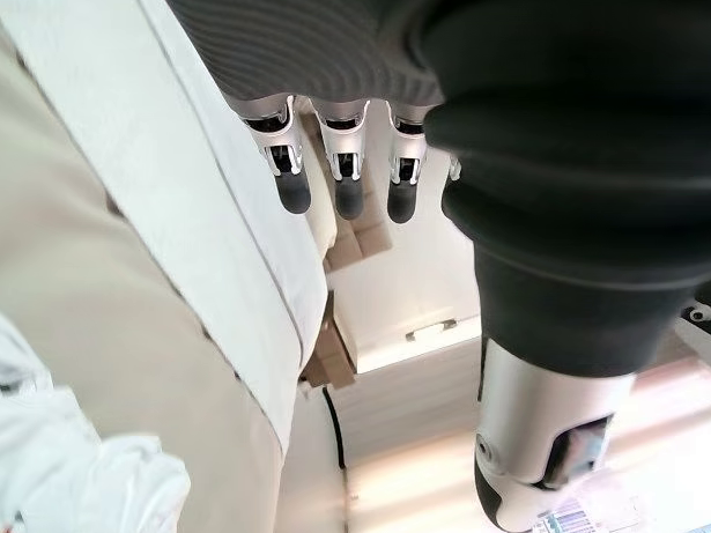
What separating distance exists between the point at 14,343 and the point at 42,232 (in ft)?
0.419

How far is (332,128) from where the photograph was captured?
0.520ft

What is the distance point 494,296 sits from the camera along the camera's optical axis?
0.077 metres

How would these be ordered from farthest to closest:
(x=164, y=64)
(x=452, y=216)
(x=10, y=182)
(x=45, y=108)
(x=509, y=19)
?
1. (x=164, y=64)
2. (x=45, y=108)
3. (x=10, y=182)
4. (x=452, y=216)
5. (x=509, y=19)

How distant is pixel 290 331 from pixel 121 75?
604mm

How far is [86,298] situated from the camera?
39.6 centimetres

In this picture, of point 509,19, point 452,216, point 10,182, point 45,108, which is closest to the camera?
point 509,19

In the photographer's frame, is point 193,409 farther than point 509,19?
Yes

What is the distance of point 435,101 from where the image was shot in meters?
0.083

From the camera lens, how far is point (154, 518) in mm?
336

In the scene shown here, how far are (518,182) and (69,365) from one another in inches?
16.54

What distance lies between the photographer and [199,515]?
1.388ft

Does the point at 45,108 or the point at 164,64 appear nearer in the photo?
the point at 45,108

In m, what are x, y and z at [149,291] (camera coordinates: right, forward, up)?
(-0.275, 0.496, -0.035)

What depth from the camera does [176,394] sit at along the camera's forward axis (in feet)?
1.536

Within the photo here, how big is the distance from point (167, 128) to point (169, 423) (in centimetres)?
48.9

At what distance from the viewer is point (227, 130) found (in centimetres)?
86.5

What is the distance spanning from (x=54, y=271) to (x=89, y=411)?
14.3 cm

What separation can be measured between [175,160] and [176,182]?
0.044 metres

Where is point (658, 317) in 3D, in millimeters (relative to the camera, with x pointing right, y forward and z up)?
(55, 63, -9)

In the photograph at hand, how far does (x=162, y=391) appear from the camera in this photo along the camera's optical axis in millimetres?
447

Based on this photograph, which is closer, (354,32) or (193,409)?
(354,32)

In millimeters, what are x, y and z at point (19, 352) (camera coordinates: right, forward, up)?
(-272, 299, -70)
